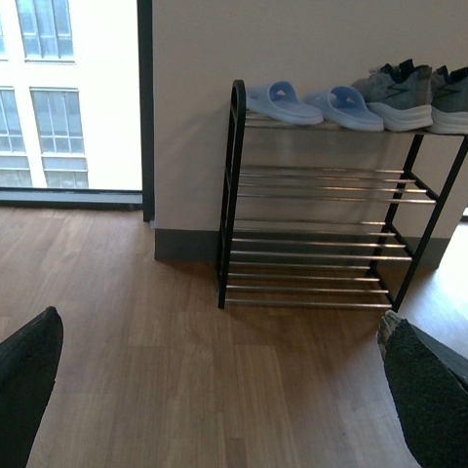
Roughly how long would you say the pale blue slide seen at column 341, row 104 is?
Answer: 16.1 cm
